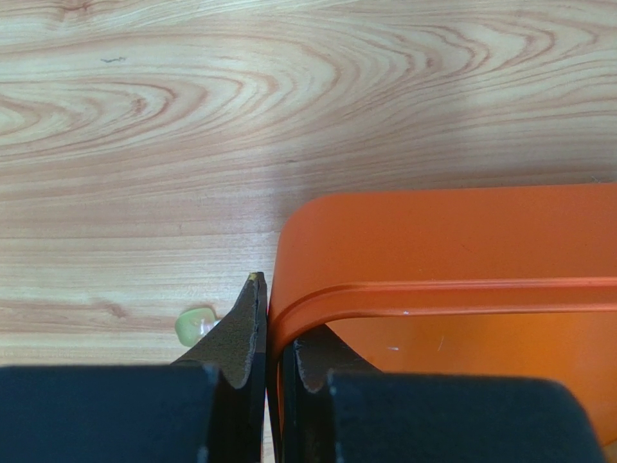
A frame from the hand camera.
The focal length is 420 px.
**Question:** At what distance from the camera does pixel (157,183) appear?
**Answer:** roughly 220 mm

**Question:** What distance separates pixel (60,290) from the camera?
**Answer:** roughly 230 mm

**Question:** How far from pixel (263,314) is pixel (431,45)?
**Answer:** roughly 166 mm

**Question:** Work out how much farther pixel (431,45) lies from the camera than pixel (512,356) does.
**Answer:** roughly 34 mm

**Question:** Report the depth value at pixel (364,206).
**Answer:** roughly 127 mm

